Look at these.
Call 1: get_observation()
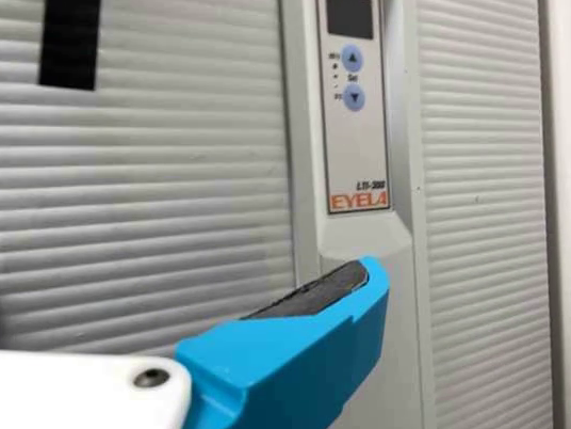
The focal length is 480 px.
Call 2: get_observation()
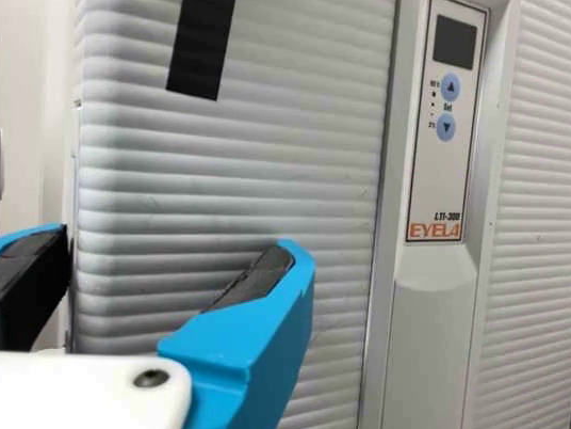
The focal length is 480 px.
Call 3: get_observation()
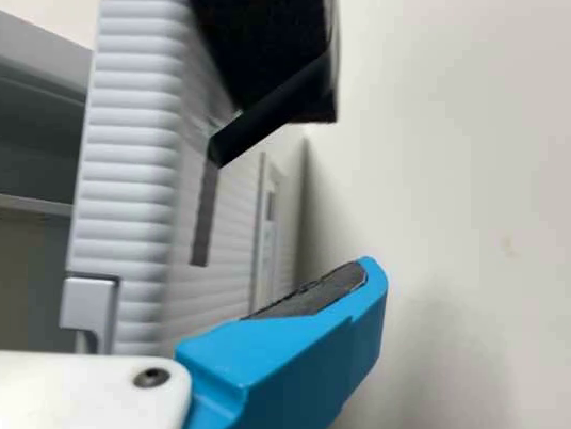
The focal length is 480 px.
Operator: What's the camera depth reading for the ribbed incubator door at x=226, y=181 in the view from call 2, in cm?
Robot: 11.9 cm
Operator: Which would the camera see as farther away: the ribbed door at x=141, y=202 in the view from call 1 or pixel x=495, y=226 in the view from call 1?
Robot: pixel x=495, y=226 in the view from call 1
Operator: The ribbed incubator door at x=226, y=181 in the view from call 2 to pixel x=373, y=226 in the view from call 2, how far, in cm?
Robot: 4.9 cm
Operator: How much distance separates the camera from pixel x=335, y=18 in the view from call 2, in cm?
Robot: 12.6 cm
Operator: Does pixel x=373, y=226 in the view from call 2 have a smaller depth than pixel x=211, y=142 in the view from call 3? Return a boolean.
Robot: true
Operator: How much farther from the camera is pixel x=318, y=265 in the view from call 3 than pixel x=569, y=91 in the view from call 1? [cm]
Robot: 26.4 cm
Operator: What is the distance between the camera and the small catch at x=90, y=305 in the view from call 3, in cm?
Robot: 19.2 cm
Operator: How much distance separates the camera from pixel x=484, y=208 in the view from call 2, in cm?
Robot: 15.9 cm
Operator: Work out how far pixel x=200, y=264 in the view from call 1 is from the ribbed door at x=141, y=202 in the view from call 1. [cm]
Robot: 2.4 cm
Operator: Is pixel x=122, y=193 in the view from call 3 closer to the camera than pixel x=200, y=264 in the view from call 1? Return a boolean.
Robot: false
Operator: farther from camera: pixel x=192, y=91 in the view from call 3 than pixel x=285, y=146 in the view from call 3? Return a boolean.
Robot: false
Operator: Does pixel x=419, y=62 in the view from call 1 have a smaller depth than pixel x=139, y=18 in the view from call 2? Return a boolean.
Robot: false
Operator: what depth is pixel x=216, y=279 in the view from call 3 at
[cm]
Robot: 24.3 cm
